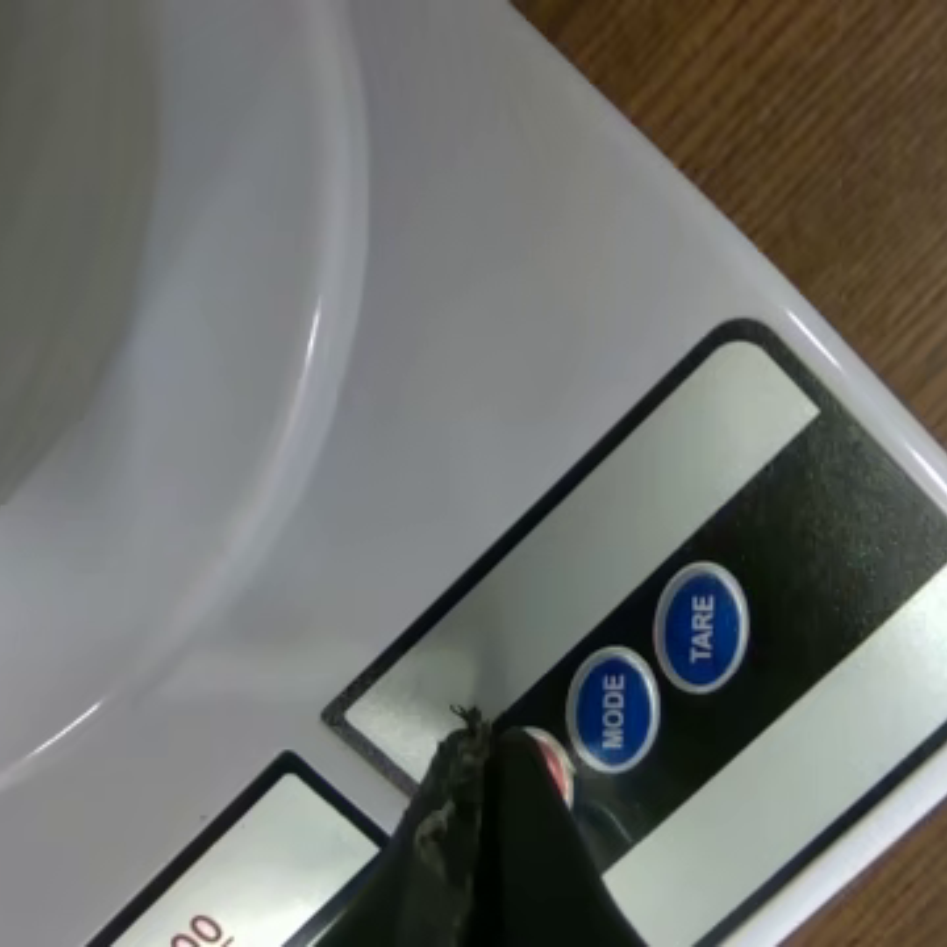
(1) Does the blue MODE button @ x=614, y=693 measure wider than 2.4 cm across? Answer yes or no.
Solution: no
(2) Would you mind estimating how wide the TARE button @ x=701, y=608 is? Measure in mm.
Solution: Around 11 mm, I'd say.
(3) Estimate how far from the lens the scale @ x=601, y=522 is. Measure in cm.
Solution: I'd estimate 9.9 cm.
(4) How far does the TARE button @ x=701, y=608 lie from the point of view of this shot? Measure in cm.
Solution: Its depth is about 10.0 cm.
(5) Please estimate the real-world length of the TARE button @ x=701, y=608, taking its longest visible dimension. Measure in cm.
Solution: 1.6 cm.
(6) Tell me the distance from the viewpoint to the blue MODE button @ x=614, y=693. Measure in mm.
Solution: That's 102 mm.
